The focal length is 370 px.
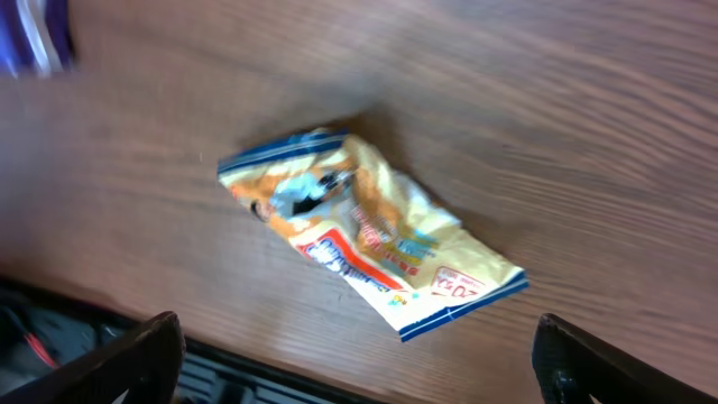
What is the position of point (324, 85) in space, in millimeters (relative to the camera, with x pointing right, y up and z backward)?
(-23, 86, -273)

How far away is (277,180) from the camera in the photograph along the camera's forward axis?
24.5 cm

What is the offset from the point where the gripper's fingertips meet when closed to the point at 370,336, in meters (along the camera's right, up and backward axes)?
(0.015, -0.098, -0.261)

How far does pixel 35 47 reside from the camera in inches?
10.98

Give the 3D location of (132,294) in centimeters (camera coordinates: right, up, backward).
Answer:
(-23.6, -10.0, -38.3)

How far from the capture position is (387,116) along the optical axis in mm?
275

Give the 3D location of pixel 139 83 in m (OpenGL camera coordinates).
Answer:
(-0.176, 0.095, -0.294)

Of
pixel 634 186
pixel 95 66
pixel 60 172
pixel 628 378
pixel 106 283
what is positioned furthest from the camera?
pixel 106 283

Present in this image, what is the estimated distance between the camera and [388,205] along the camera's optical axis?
27.3 cm

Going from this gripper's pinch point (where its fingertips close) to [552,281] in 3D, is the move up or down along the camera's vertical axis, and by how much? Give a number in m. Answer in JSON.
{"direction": "down", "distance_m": 0.033}

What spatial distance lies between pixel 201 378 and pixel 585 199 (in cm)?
40.8

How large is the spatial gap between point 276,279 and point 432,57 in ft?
0.779

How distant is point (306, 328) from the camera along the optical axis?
36.4 centimetres

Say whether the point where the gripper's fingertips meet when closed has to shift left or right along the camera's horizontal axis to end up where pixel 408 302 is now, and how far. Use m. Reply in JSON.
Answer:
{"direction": "right", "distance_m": 0.042}

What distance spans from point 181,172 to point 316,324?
0.630 feet

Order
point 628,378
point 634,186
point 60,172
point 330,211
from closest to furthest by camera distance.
point 628,378 < point 330,211 < point 634,186 < point 60,172

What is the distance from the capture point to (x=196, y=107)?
29.5cm

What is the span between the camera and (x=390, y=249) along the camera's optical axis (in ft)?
0.872

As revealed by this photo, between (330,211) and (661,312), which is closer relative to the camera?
(330,211)

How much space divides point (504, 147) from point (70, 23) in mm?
351

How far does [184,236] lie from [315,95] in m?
0.187

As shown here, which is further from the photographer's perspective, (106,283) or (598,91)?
(106,283)

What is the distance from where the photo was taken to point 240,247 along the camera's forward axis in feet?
1.115

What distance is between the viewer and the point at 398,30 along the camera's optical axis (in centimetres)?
25.2

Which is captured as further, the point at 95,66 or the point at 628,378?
the point at 95,66

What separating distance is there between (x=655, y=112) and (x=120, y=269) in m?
0.484

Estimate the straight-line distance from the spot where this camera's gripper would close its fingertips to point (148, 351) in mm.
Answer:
48
